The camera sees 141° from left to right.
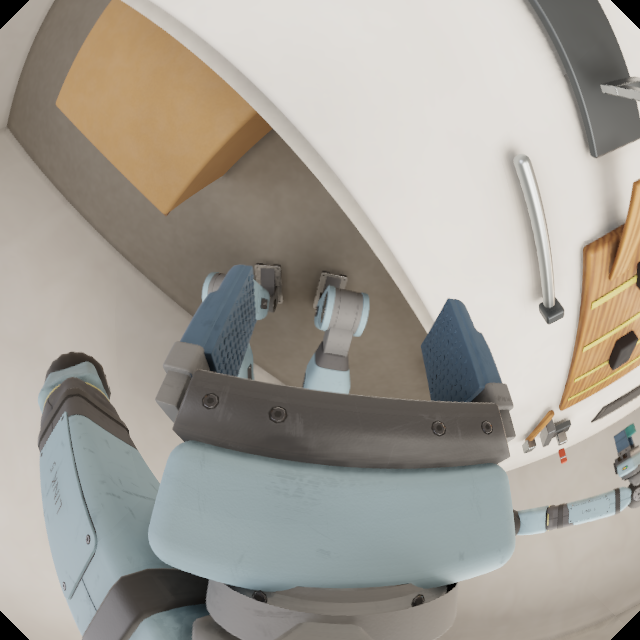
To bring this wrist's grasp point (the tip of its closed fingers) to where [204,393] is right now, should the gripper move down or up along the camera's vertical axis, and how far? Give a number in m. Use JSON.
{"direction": "down", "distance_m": 0.024}

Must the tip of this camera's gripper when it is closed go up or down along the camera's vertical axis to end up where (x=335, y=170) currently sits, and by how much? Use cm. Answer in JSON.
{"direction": "up", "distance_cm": 13.4}

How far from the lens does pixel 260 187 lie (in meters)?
0.920

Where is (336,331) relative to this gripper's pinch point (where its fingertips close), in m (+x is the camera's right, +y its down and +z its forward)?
(0.032, 0.037, 0.592)

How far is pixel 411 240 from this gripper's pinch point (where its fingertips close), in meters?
0.170

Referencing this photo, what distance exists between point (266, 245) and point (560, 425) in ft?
4.587

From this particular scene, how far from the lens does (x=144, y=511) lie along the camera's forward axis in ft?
0.236

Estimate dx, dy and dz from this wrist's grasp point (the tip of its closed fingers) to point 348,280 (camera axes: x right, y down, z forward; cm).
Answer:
(12.0, -18.0, 107.8)

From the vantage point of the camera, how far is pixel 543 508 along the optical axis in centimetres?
37.2

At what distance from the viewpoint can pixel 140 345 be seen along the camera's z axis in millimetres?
1124

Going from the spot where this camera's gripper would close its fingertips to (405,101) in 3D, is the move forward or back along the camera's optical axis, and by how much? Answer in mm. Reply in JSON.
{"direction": "forward", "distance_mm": 28}

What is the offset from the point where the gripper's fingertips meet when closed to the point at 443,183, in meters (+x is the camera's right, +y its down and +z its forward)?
(0.105, -0.126, 0.077)

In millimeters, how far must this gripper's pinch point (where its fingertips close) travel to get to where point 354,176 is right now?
155

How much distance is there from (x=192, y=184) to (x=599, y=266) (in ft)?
2.783

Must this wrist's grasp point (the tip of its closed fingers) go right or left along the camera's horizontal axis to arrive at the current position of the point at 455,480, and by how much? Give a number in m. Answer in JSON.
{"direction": "right", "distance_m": 0.020}

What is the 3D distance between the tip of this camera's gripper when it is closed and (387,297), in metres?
1.176

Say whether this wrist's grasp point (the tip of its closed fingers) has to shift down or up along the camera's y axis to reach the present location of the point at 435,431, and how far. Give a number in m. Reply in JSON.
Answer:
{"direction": "down", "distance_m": 0.035}

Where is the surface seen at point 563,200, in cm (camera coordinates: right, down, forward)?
(27.9, -13.7, 18.2)

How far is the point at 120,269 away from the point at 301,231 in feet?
3.456

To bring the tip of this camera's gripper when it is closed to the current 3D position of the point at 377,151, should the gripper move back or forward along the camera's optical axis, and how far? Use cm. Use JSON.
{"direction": "forward", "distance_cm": 6.5}
